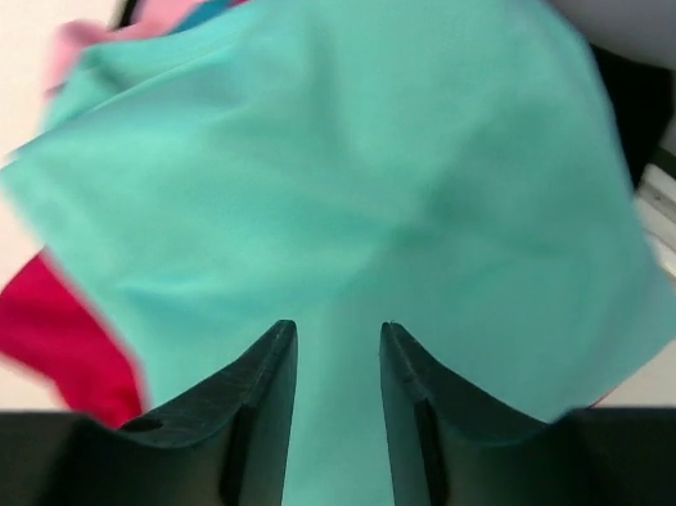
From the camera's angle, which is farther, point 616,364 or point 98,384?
point 98,384

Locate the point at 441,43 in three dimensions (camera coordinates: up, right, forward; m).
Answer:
(0.069, 0.034, 0.166)

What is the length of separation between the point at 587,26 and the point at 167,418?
0.25 metres

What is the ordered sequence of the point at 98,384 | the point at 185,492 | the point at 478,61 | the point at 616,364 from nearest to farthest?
the point at 185,492, the point at 478,61, the point at 616,364, the point at 98,384

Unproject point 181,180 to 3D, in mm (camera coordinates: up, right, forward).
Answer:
(26, -56, 181)

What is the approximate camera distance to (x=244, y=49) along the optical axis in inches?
7.12

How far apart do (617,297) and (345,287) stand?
0.10m

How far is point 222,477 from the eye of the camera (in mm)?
63

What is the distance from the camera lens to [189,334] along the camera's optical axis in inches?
7.46

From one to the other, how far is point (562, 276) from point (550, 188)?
3.2 cm

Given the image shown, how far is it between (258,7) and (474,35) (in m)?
0.08

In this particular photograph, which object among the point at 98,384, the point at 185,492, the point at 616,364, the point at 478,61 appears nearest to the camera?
the point at 185,492

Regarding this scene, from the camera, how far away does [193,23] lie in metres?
0.21

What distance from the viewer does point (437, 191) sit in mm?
174

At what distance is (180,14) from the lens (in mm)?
254

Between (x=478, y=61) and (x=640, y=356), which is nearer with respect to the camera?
(x=478, y=61)

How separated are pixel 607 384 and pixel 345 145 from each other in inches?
5.18

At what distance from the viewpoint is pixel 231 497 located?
2.67 inches

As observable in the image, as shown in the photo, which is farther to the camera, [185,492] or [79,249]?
[79,249]

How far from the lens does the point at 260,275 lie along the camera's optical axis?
0.19 meters

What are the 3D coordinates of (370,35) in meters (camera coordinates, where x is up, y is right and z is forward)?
(0.073, 0.011, 0.169)

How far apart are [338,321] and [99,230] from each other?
0.10 meters

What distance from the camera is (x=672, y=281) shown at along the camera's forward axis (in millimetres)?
262
